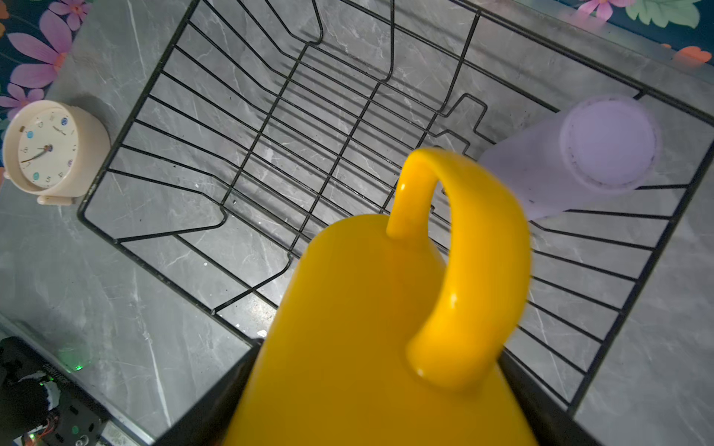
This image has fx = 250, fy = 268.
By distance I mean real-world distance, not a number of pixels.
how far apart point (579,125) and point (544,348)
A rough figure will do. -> 254 mm.
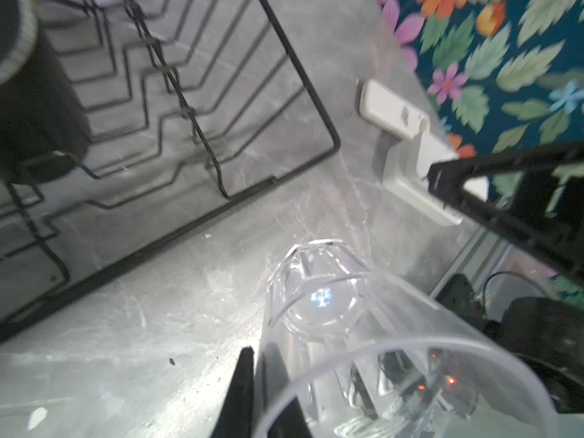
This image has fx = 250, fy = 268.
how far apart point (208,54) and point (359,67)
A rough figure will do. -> 230 mm.
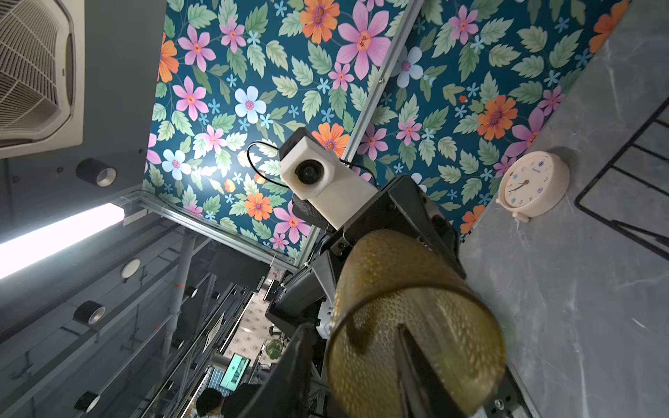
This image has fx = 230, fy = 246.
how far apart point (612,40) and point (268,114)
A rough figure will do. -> 770 mm.
